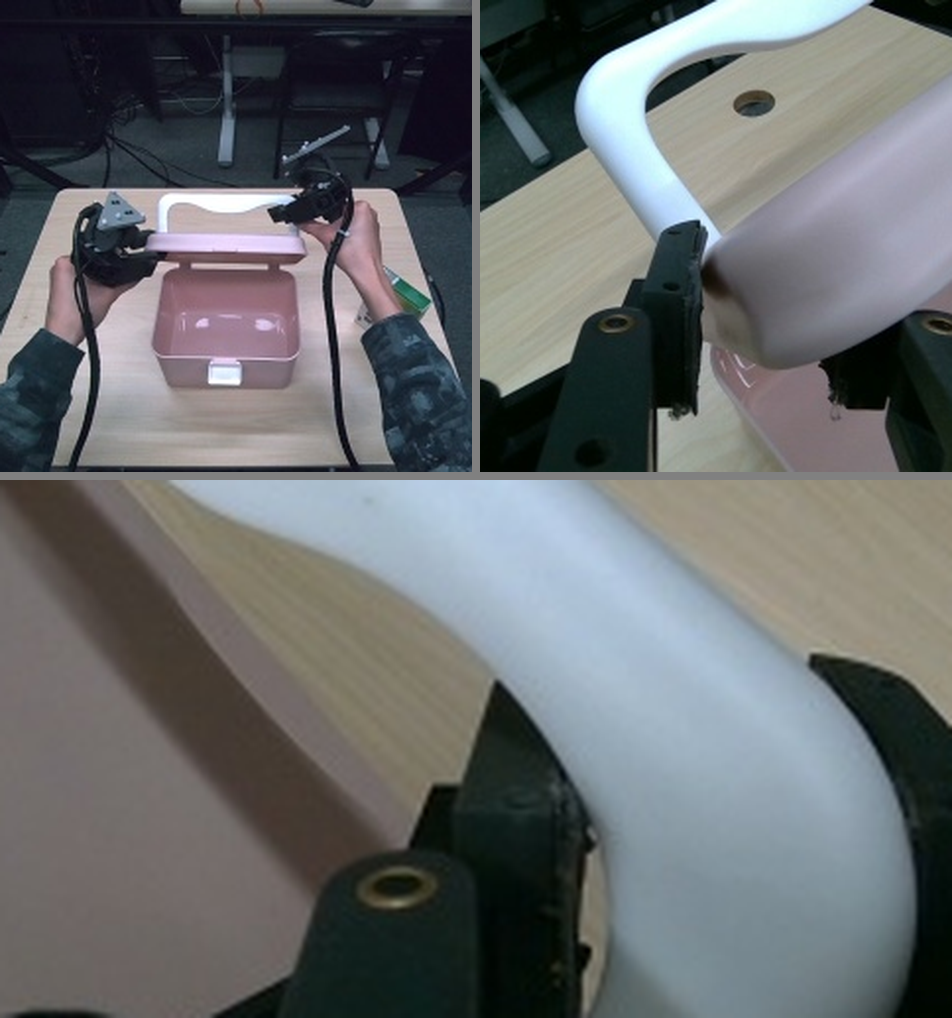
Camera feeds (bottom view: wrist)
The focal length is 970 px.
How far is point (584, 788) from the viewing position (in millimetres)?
82

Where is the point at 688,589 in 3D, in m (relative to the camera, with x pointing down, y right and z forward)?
(-0.013, 0.018, 0.078)

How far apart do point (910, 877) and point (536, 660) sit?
0.04 meters

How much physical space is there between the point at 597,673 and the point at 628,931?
0.073ft

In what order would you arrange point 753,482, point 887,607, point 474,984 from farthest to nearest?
point 753,482, point 887,607, point 474,984

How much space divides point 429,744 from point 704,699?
0.28 m

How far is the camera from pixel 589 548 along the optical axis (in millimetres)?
78

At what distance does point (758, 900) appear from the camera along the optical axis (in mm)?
75

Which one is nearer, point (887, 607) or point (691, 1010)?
point (691, 1010)

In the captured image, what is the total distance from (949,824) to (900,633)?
0.30 m

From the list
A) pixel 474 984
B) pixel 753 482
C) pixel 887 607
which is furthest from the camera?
pixel 753 482

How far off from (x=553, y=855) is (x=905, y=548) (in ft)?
1.07

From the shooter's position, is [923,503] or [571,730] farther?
[923,503]

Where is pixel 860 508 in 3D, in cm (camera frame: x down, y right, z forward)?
(-9.5, 15.2, 36.0)

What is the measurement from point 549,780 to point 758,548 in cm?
30.8

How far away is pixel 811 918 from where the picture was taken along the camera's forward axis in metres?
0.07

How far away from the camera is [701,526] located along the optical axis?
36.8 cm

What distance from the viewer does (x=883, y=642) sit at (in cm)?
33.9

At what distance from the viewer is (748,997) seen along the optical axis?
7.7 cm

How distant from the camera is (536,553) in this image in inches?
3.11

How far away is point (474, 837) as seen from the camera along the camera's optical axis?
0.259ft

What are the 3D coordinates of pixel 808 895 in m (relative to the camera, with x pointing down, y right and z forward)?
(0.011, 0.026, 0.073)

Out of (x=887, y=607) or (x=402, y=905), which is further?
(x=887, y=607)
